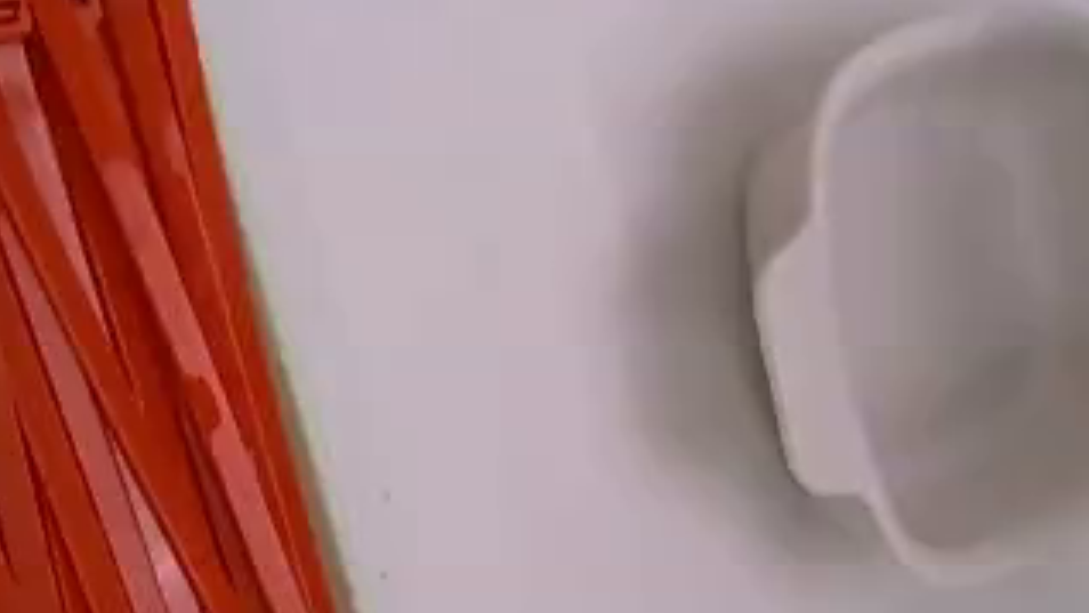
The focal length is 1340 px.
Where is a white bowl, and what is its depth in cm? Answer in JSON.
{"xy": [957, 241], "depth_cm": 41.8}
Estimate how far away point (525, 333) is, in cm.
29.9
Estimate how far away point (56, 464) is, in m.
0.215
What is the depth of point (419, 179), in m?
0.279
